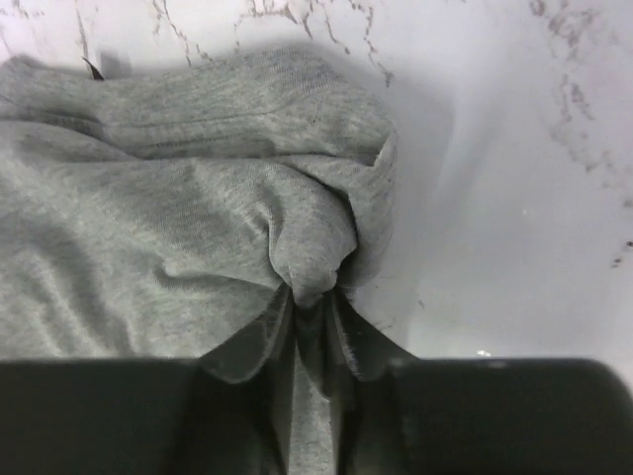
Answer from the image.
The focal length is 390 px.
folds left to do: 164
Prompt: the depth at the point at <551, 226>?
Response: 4.5in

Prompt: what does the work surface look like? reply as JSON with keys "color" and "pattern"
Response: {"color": "white", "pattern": "dark marble-like veins"}

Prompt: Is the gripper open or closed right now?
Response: The gripper is closed, with fabric pinched between its fingers.

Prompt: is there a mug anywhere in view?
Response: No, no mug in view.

Prompt: Is the point at <16, 103> out past 15in from the camera? Answer yes or no.
Response: no

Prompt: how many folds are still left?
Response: There are 164 folds left to do.

